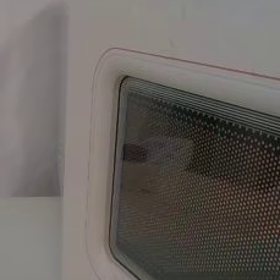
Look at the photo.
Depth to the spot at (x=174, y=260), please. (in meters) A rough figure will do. Approximately 0.27 meters.
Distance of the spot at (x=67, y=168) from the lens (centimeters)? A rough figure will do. Approximately 37 centimeters.
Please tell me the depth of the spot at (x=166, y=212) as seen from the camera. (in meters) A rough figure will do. Approximately 0.28 meters.
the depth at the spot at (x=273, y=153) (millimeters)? Approximately 214 millimeters.
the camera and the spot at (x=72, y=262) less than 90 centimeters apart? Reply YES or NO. YES.
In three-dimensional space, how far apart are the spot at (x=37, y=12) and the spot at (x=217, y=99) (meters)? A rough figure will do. Approximately 0.45 meters.
